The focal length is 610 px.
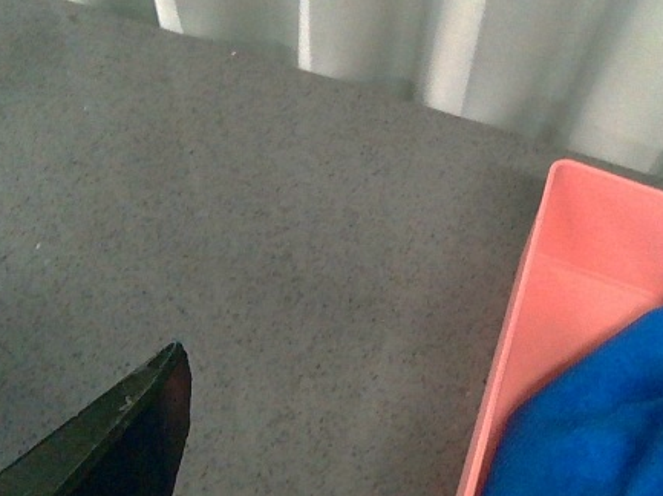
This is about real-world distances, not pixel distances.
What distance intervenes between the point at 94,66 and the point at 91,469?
0.618 meters

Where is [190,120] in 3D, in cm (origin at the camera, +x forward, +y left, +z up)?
(58.0, 13.1, 12.0)

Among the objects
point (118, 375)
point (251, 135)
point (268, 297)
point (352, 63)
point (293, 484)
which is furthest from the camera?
point (352, 63)

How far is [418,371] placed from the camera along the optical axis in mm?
435

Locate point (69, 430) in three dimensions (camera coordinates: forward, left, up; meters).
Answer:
(0.081, 0.033, -0.023)

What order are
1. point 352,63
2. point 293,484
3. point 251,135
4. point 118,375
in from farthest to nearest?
point 352,63 → point 251,135 → point 118,375 → point 293,484

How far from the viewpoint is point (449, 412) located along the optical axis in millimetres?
417

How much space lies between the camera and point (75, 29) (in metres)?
0.655

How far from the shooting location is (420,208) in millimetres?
525

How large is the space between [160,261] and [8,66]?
0.294 metres

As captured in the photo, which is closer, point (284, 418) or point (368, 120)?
point (284, 418)

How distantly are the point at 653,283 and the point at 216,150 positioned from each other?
1.279 ft

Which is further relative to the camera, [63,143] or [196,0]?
[196,0]

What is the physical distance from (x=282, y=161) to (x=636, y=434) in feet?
1.164

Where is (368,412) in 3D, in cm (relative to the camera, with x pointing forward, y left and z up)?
(41.6, -2.5, -11.1)

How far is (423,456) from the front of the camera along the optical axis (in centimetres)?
39.9

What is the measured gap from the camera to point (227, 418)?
1.350ft

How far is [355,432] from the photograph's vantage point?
40.8 cm

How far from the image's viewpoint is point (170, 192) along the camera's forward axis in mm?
526

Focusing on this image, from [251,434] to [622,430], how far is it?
23.7cm

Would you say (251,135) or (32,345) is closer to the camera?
(32,345)

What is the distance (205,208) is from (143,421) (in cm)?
44.1

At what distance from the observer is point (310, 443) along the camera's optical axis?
1.323 feet
